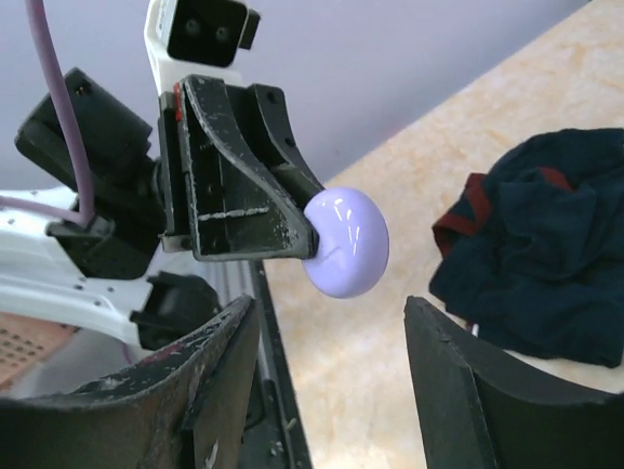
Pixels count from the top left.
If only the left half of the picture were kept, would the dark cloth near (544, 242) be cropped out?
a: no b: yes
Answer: b
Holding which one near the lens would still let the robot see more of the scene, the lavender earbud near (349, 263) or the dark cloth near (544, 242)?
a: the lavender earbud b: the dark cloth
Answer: a
